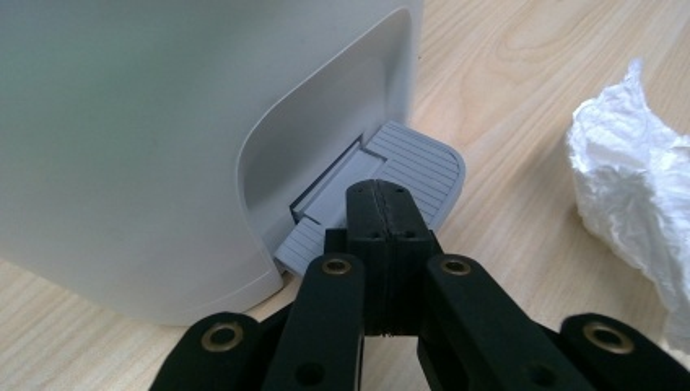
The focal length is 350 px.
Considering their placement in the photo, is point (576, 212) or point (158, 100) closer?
point (158, 100)

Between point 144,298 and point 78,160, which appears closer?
point 78,160

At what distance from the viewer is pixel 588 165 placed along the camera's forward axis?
0.381 feet

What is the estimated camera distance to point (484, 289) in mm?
63

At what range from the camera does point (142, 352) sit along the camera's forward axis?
0.12m

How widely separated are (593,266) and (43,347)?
0.20 meters

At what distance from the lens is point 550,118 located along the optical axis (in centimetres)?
17.0

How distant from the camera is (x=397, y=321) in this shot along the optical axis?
79mm

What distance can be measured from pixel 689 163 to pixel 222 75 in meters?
0.16

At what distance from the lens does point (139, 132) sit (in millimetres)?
64

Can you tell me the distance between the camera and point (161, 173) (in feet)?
0.23

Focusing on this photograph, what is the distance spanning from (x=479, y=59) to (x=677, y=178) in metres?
0.12

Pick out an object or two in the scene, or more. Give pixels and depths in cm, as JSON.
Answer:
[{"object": "tissue", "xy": [635, 188], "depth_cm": 10.4}]

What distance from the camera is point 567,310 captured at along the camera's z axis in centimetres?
11.5

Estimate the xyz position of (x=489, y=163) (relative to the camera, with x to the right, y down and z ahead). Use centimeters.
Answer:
(6.4, -1.4, 15.7)

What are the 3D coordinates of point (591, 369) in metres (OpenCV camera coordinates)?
(0.036, 0.025, 0.051)

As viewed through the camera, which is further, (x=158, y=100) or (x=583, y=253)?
(x=583, y=253)

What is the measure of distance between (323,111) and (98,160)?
5.8cm
